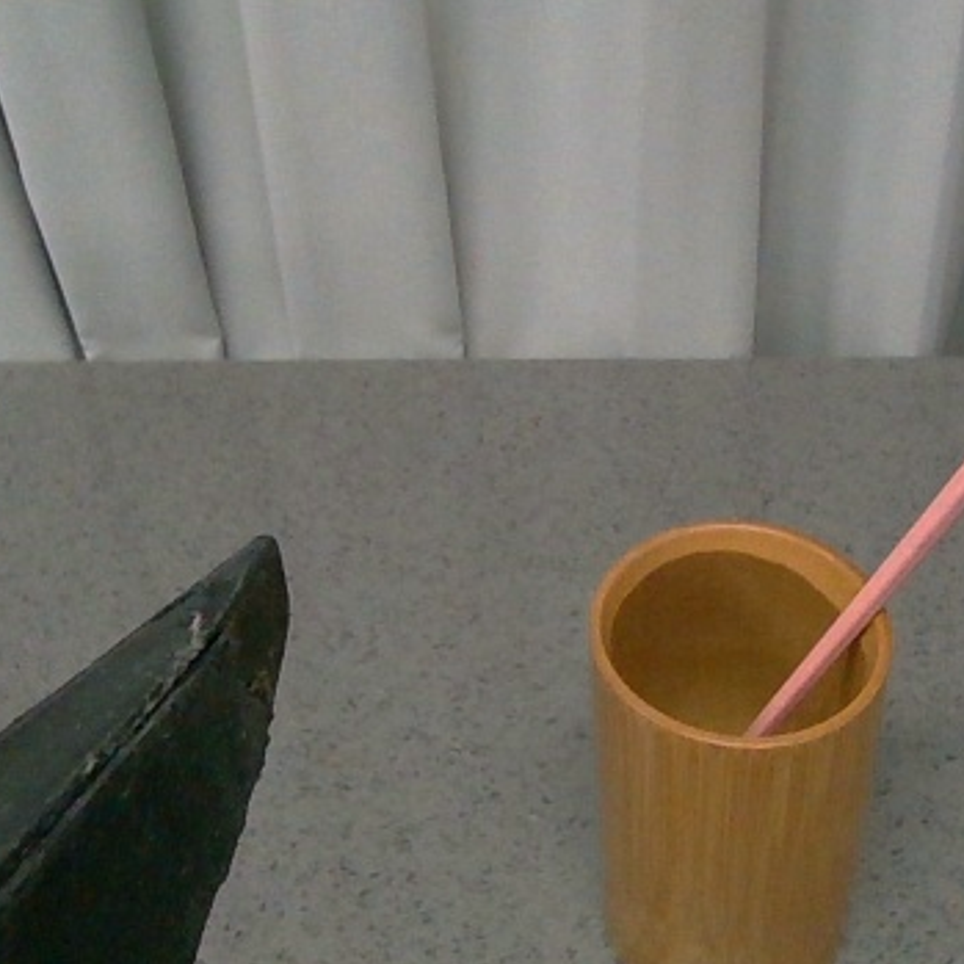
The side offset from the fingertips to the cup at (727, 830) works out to 18 mm to the right.
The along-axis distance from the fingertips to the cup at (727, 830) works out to 105 mm.
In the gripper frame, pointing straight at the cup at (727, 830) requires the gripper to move down.
